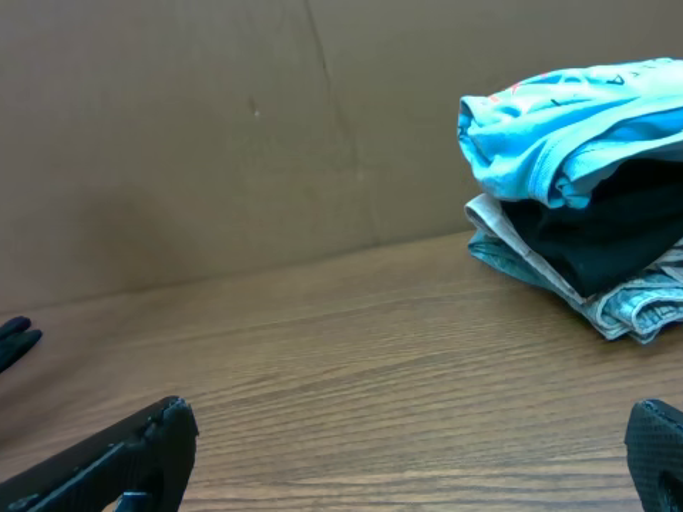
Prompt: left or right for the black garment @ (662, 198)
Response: right

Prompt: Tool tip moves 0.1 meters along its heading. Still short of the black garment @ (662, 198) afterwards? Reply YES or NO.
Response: YES

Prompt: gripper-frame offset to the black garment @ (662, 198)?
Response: right 0.177 meters, down 0.028 meters, forward 0.241 meters

